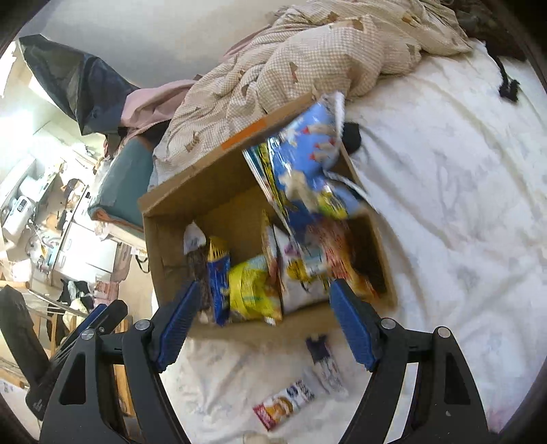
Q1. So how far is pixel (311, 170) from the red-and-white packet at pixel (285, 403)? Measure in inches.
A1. Close to 10.0 in.

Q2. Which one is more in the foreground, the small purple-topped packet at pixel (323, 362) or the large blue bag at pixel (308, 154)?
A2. Looks like the large blue bag.

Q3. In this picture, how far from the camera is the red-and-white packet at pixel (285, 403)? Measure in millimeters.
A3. About 186 mm.

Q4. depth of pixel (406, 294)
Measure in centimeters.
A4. Estimated at 17.9 cm.

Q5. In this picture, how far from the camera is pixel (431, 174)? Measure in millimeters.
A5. It's 201 mm away.

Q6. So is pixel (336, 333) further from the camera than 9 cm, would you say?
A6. Yes

